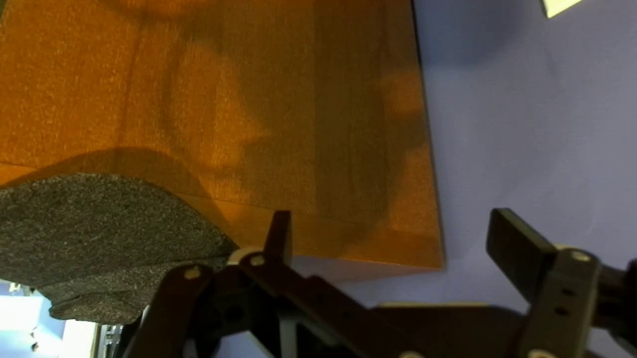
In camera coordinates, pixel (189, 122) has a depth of 10 inches.
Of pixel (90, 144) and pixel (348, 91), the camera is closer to pixel (90, 144).
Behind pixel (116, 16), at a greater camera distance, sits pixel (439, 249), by 5 inches.
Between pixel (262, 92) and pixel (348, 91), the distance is 4 inches.
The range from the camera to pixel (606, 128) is 12 inches.
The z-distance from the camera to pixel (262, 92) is 12 inches.
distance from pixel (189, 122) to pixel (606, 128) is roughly 13 inches
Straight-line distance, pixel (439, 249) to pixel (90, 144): 13 inches.
